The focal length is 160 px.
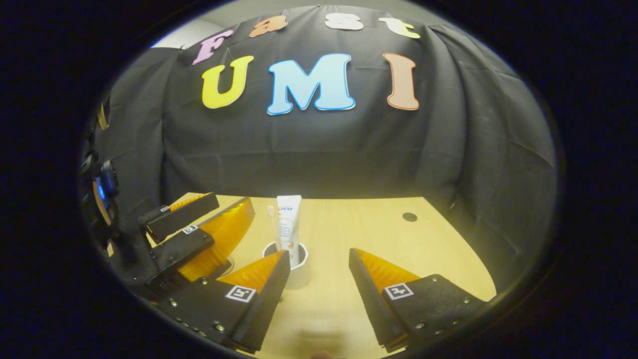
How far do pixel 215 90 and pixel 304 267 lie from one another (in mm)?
896

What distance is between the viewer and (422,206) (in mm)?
497

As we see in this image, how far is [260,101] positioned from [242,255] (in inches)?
25.14

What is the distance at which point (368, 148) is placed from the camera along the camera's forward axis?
1.931 feet

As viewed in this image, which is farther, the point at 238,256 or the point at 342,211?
the point at 342,211

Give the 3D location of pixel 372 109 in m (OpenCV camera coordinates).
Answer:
(0.197, -0.317, 0.522)

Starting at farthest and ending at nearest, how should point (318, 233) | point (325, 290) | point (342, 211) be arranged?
point (342, 211)
point (318, 233)
point (325, 290)

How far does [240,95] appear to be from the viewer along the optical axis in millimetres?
545

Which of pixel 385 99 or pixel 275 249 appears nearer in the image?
pixel 275 249

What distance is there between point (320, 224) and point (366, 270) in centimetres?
35.9

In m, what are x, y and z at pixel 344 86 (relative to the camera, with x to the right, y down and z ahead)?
(0.094, -0.420, 0.497)

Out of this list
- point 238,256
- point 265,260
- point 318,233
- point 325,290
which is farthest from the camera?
point 318,233

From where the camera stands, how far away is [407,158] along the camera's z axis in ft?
1.916

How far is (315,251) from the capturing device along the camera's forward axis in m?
0.349

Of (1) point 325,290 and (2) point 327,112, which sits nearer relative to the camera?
(1) point 325,290

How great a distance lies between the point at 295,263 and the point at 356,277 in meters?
0.158

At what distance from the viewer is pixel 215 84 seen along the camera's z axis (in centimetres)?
51.8

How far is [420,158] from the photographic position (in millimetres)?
570

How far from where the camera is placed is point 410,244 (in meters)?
0.336

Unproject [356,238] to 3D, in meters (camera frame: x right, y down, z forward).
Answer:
(0.094, 0.160, 0.386)

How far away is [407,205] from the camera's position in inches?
20.27

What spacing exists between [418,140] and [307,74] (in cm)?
54.3

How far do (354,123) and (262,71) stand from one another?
489mm
